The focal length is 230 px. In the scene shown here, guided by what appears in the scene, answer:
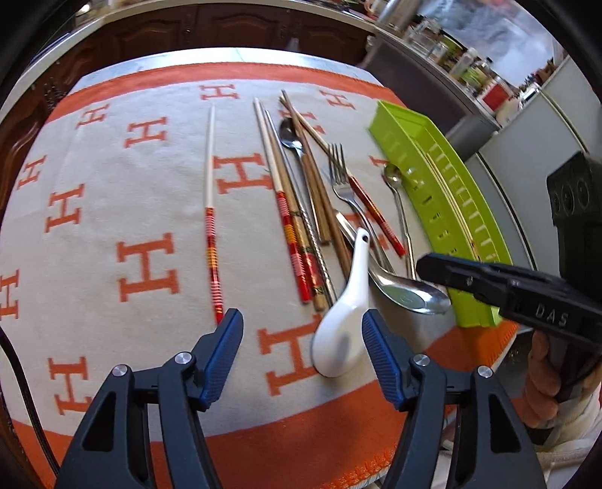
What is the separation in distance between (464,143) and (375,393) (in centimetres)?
76.5

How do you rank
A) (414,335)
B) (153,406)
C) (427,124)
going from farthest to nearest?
(427,124)
(414,335)
(153,406)

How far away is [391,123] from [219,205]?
223 millimetres

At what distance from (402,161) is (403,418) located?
0.27m

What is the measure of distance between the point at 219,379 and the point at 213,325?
6.3 centimetres

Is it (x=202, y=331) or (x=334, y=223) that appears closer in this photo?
(x=202, y=331)

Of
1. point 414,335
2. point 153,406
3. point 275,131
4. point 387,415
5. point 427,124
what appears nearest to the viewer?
point 153,406

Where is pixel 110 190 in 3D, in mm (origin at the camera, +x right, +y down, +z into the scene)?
(-161, -55, 142)

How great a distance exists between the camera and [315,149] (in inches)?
8.82

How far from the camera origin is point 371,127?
0.890 feet

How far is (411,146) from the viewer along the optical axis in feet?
0.71

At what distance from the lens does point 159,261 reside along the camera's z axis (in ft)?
0.46

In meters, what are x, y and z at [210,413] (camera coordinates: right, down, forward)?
(-0.056, 0.099, 0.112)

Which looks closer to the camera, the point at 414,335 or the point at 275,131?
the point at 414,335

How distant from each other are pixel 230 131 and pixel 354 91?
0.881 feet

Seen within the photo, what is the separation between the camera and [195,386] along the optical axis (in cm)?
6.4

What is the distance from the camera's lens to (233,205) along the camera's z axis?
171 millimetres

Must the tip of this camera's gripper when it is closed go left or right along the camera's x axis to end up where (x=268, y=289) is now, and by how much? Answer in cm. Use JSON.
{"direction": "left", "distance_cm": 2.1}

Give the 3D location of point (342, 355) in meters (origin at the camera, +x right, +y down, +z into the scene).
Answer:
(0.029, 0.068, 0.144)

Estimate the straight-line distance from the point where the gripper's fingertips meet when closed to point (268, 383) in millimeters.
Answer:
51

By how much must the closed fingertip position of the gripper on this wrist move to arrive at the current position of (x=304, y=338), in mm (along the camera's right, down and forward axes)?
(3, 21, 19)

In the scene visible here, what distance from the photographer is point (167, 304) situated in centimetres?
13.0

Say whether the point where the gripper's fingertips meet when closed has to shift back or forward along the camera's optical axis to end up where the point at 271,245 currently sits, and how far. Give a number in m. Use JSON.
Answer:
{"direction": "forward", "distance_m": 0.038}

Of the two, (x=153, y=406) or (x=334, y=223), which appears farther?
(x=334, y=223)

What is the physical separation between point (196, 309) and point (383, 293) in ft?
0.47

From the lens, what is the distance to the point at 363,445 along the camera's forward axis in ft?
0.41

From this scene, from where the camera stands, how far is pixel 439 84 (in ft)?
1.65
